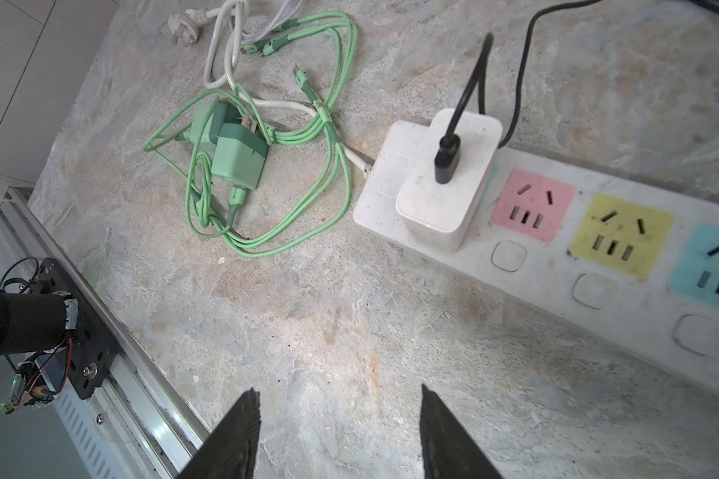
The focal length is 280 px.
Question: Pushing the yellow socket @ (619, 234) over toward the white charger plug: left or right, camera view?
A. left B. right
Answer: A

Question: If this picture were projected onto a screen, which side would the white power strip be on for the audience in front: left or right?
A. right B. left
Answer: A

Question: To slide the white power strip toward the centre of the photo, which side of it should I push, right or left?
A. right B. left
Answer: A

Question: If the white charger plug were slid left in the camera's view with the gripper held still, would the two get closer?
A. no B. yes
Answer: B

